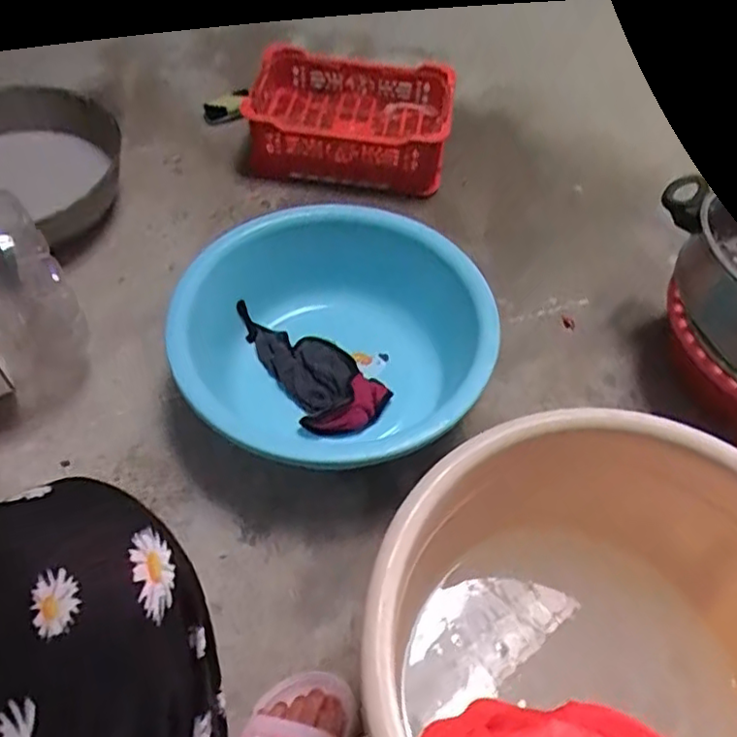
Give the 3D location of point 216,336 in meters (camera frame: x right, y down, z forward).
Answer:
(-0.188, -0.039, 0.804)

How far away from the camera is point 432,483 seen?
44.4 cm

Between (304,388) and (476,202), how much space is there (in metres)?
0.449

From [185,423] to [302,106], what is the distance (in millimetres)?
665

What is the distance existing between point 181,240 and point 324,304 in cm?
27.2

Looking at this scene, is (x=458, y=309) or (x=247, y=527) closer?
(x=247, y=527)

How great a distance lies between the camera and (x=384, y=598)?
39.6cm

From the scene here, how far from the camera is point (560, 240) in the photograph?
100.8cm

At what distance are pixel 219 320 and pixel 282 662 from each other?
0.399 metres

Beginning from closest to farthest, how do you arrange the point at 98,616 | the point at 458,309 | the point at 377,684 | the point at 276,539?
1. the point at 98,616
2. the point at 377,684
3. the point at 276,539
4. the point at 458,309

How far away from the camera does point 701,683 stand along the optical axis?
527 mm

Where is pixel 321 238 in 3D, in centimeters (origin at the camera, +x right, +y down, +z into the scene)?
(-6.0, -16.6, 82.5)

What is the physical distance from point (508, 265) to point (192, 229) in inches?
19.23

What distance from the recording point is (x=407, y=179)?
1.060m

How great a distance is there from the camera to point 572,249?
996mm

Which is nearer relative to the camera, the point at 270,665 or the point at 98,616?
the point at 98,616

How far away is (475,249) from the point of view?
0.982 meters

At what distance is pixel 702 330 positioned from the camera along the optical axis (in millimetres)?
763

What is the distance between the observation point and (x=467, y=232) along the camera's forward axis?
100.1 centimetres

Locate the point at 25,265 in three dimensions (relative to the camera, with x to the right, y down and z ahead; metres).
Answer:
(-0.383, -0.116, 0.727)

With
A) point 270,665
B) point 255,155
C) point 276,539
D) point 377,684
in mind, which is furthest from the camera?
point 255,155

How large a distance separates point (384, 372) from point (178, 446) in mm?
272
